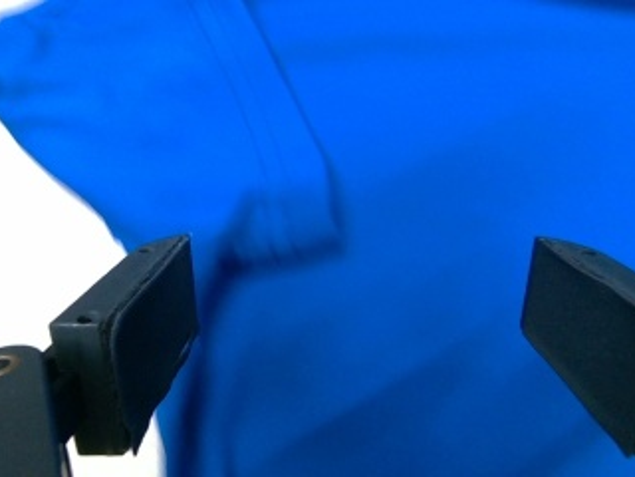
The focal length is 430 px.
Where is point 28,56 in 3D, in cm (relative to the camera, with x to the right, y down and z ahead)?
(-12.3, -7.7, 18.3)

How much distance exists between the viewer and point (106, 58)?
180 millimetres

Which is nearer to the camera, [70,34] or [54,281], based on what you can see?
[54,281]

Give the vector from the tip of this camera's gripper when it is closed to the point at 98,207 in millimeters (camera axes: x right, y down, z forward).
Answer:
(-91, -19, 44)

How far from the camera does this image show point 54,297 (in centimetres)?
14.7

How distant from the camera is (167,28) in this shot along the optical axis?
18.2 cm

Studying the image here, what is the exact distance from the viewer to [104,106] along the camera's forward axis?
0.173m

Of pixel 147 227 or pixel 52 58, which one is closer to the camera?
pixel 147 227

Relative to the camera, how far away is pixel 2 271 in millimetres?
150

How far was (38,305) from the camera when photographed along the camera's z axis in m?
0.146

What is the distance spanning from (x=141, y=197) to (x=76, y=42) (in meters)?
0.083

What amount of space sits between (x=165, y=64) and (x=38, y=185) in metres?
0.068

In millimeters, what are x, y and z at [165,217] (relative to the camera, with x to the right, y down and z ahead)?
(-54, -7, 154)

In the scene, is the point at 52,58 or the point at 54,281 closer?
the point at 54,281

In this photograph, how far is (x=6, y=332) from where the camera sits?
5.64 inches

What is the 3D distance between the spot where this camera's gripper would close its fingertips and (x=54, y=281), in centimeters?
10.8

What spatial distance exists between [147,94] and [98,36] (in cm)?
4.0

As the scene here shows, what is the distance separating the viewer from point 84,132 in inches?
6.67

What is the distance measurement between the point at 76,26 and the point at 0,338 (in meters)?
0.133

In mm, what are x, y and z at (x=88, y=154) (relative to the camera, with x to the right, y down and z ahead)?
(-88, -32, 166)

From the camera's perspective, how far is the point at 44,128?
171 millimetres

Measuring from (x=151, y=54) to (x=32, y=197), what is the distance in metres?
0.074

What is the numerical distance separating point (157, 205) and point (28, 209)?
4.8 cm
